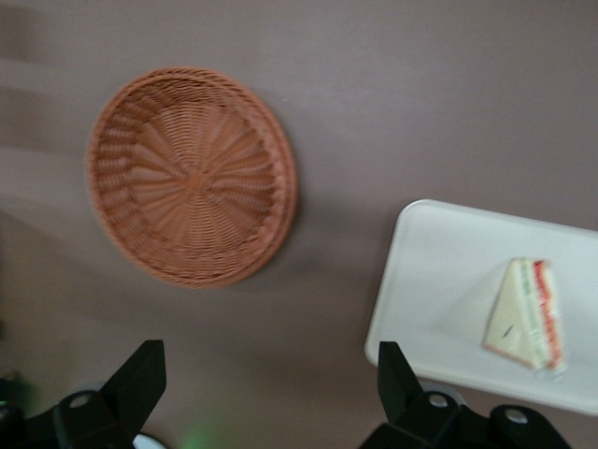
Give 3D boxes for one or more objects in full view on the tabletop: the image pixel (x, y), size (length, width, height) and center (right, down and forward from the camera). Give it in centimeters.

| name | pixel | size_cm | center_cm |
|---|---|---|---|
| round wicker basket | [192, 176] | [28.2, 28.2, 6.0] | [-14.3, -5.8, 50.7] |

